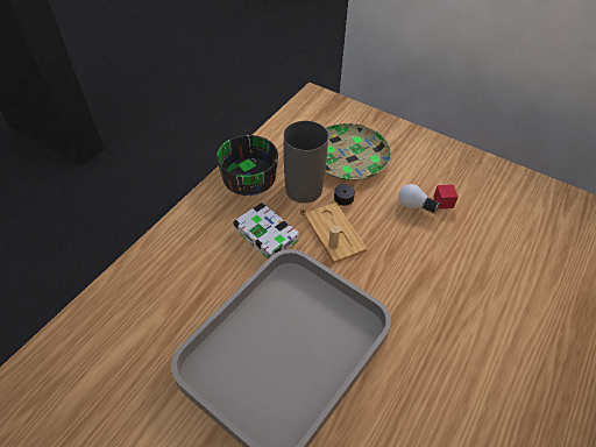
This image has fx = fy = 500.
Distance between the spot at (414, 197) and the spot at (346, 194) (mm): 130
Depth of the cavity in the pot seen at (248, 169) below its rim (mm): 56
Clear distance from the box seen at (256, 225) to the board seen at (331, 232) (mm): 34
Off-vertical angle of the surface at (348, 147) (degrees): 90
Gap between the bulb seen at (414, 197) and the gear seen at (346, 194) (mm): 84
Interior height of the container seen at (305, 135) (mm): 136
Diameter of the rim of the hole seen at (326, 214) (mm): 22
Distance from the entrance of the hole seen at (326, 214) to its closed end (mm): 4
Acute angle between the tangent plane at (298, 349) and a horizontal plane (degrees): 0
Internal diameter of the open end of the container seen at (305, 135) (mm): 79
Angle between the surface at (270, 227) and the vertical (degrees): 90
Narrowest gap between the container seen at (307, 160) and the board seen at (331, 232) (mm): 25
